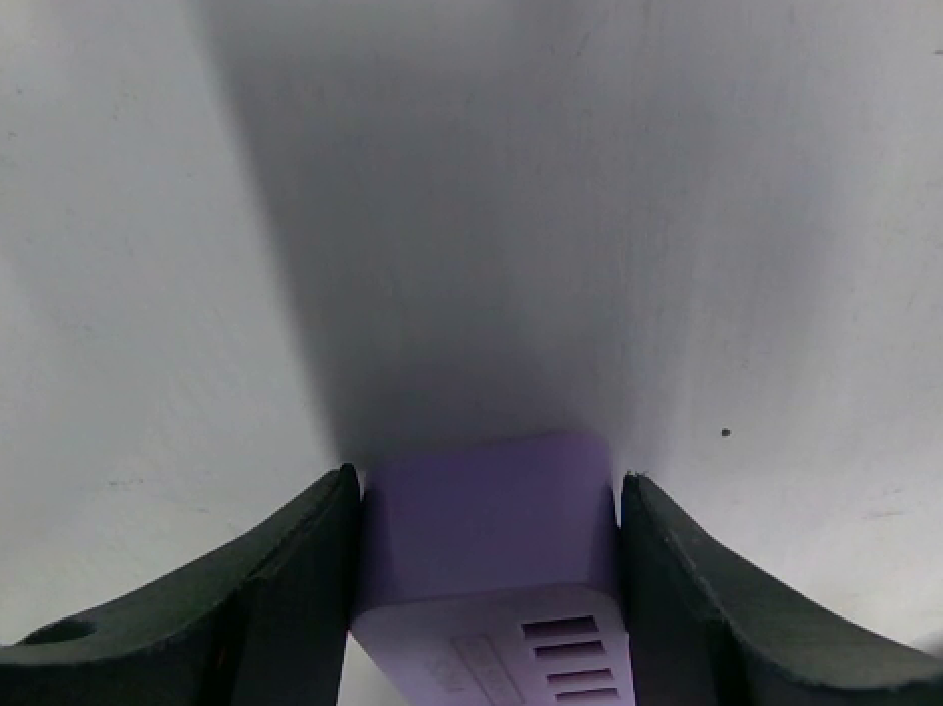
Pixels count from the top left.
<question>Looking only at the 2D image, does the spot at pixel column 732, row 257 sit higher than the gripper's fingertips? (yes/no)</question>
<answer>Yes.</answer>
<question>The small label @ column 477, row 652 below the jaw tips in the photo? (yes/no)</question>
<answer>Yes.</answer>
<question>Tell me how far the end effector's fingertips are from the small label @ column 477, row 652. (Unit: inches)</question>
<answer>The gap is 1.2 in.</answer>
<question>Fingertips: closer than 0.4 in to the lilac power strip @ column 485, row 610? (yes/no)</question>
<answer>no</answer>
